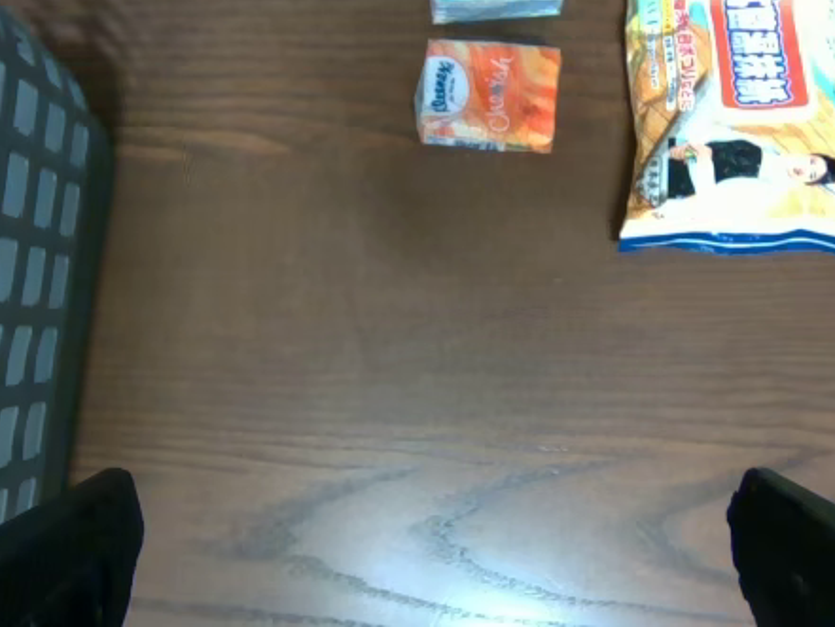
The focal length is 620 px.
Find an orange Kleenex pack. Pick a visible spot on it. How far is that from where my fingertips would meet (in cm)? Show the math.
Where the fingertips would meet: at (423, 504), depth ≈ 9.5 cm
Orange Kleenex pack: at (489, 80), depth ≈ 32.5 cm
Ahead = object depth − fingertip depth = 32.5 − 9.5 = 23.0 cm
Right of the fingertips ≈ 3.3 cm
Down from the fingertips ≈ -14.3 cm
Total distance = √(ahead² + right² + down²) = √(23.0² + 3.3² + (-14.3)²) = 27.3 cm
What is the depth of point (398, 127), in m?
0.352
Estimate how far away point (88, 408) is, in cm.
34.3
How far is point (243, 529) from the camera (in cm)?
33.1
